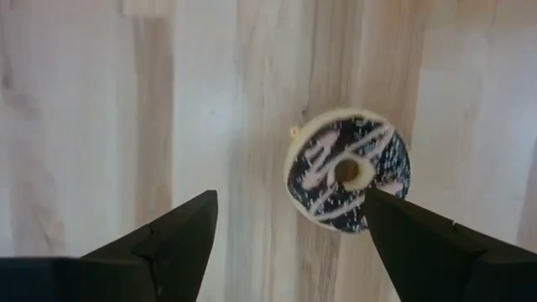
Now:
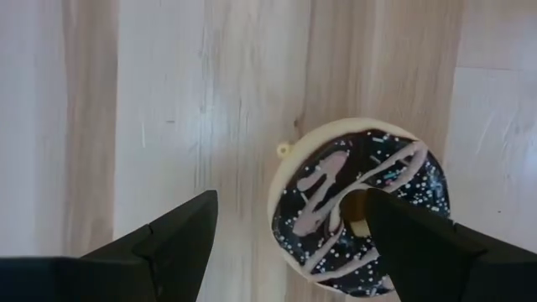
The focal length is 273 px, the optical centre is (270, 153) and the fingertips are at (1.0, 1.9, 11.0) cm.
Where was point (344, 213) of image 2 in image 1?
[337, 176]
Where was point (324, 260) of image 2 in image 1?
[323, 205]
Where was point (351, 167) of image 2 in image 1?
[341, 142]
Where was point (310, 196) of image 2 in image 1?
[313, 162]
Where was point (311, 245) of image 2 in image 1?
[314, 194]
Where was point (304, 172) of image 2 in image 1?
[309, 145]
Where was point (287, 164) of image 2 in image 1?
[297, 142]
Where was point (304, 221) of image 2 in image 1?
[309, 179]
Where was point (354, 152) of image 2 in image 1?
[343, 131]
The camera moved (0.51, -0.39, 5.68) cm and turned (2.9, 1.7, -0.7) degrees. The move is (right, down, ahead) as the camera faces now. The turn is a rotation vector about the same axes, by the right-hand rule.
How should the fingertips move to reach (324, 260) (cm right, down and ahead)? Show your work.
In image 1: (323, 205)
Lens distortion: small
With the camera's turn undone = (323, 205) rotated by (-2.9, -1.7, 0.7) degrees = (314, 220)
Parallax in y = 220 - 260 = -40 px
Pixels from centre = 220 - 153 = 67 px
Depth = (focal length · move down - pixels from centre · move ahead) / parallax = (273 · (-0.39) - 67 · 5.68) / (-40) = (-106.47 - 380.56) / (-40) = -487.03 / (-40) = 12.2 cm
Right of the camera = (x - centre x) · depth / focal length = (324 - 270) · 12.2 / 273 = 2.4 cm
Down from the camera = (y - centre y) · depth / focal length = (260 - 153) · 12.2 / 273 = 4.8 cm
From the fingertips = (right, down, depth) - fingertips = (2.4, 4.8, 12.2) - (1.0, 1.9, 11.0) = (1.4, 2.9, 1.2) cm
Between the fingers? no
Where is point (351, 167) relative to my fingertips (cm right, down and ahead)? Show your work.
In image 1: (341, 142)
Lens distortion: small
With the camera's turn undone = (341, 142) rotated by (-2.9, -1.7, 0.7) degrees = (332, 157)
Parallax in x = 332 - 351 = -19 px
Pixels from centre = 332 - 270 = 62 px
Depth = (focal length · move right - pixels from centre · move ahead) / parallax = (273 · 0.51 - 62 · 5.68) / (-19) = (139.23 - 352.16) / (-19) = -212.93 / (-19) = 11.2 cm
Right of the camera = (x - centre x) · depth / focal length = (351 - 270) · 11.2 / 273 = 3.3 cm
Down from the camera = (y - centre y) · depth / focal length = (167 - 153) · 11.2 / 273 = 0.6 cm
From the fingertips = (right, down, depth) - fingertips = (3.3, 0.6, 11.2) - (1.0, 1.9, 11.0) = (2.3, -1.3, 0.2) cm
Between the fingers? maybe
